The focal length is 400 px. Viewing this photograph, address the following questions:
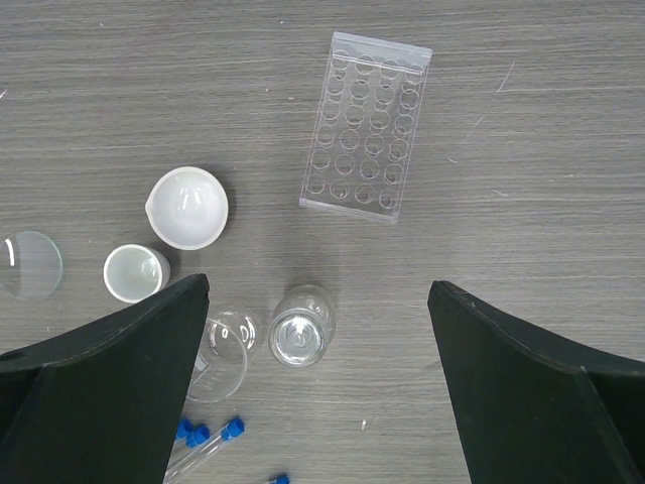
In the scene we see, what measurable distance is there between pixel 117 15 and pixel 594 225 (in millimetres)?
436

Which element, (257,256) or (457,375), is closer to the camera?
(457,375)

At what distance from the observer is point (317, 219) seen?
0.33 metres

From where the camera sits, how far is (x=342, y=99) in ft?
1.07

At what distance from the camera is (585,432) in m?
0.06

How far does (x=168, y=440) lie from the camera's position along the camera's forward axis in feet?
0.38

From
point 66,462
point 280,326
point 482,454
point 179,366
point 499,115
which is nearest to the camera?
point 66,462

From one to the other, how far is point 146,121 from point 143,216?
0.08 metres

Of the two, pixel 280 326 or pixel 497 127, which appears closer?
pixel 280 326

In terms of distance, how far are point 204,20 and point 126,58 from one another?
7.4 cm

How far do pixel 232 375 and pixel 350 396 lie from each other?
10.2 cm

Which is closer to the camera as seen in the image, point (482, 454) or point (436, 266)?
point (482, 454)

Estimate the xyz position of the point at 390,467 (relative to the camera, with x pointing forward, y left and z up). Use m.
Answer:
(0.332, -0.056, -0.192)

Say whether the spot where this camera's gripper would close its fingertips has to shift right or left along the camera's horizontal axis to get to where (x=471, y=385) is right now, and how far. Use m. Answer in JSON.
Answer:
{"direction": "right", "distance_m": 0.044}

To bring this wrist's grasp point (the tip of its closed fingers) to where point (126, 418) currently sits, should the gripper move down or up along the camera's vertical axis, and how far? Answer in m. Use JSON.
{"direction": "down", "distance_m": 0.023}

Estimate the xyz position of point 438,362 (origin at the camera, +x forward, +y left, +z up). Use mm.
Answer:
(329, -96, -101)

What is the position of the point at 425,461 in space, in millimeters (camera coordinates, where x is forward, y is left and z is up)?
(331, -86, -186)

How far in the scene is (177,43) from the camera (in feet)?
1.08

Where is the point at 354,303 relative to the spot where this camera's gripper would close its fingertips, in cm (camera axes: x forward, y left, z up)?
(18.1, -2.8, -3.3)

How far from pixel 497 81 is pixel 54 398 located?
355mm

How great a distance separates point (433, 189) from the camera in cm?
32.6

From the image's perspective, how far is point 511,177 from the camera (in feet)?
1.06

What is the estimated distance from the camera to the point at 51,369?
0.07m

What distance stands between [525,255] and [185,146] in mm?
298

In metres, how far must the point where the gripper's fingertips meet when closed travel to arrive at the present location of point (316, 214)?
0.18

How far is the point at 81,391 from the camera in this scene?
7.3 cm

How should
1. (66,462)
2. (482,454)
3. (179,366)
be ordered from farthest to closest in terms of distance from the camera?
(179,366) > (482,454) > (66,462)
